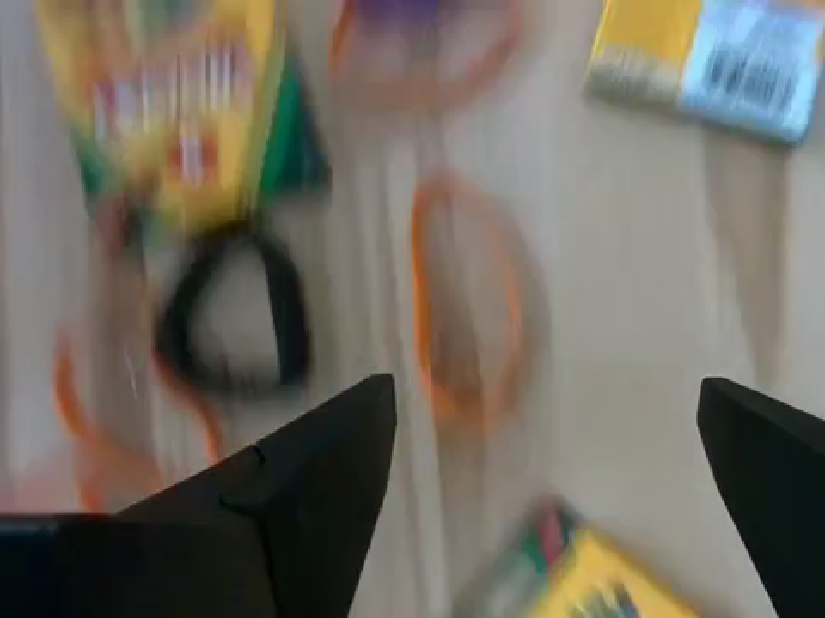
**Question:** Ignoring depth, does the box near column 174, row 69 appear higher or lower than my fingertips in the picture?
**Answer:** The box near column 174, row 69 is higher in the picture.

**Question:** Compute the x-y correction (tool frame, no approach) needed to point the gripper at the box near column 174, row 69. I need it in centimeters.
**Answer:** Move 11.2 centimeters left and 6.8 centimeters up.

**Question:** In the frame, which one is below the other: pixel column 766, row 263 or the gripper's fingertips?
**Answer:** The gripper's fingertips appear below pixel column 766, row 263 in the frame.

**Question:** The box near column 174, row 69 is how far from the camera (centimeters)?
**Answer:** Its depth is about 17.4 centimeters.

